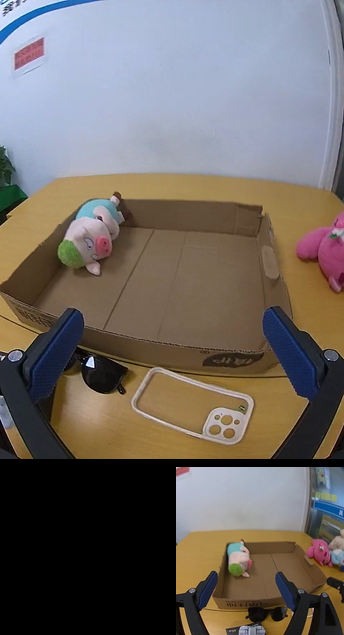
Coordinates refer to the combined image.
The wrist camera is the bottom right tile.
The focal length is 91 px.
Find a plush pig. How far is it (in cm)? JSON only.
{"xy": [240, 561], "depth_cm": 35.0}
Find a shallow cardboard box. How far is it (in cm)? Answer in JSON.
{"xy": [311, 573], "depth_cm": 37.1}
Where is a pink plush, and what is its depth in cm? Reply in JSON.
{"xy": [318, 554], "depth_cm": 44.8}
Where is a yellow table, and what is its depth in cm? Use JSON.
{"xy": [191, 557], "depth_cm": 50.8}
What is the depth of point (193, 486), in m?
0.659
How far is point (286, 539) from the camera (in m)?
0.777
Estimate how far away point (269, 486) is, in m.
0.734
